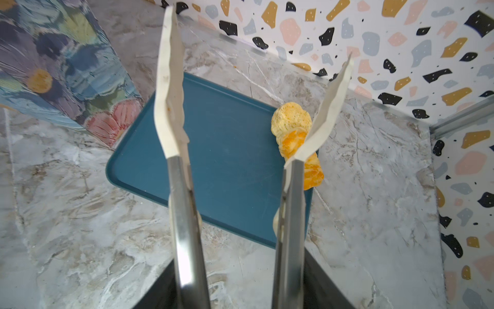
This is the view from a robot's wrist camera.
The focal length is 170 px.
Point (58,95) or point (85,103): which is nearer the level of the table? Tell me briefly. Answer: It's point (85,103).
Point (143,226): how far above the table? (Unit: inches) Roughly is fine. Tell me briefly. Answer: It's 0 inches up.
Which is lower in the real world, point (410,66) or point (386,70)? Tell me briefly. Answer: Point (386,70) is lower.
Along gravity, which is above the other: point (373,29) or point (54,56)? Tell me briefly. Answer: Point (54,56) is higher.
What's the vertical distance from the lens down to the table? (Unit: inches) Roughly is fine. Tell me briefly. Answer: It's 13 inches up.
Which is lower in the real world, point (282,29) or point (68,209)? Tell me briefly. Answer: Point (68,209) is lower.
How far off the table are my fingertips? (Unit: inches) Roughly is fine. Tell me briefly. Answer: I'd estimate 9 inches.
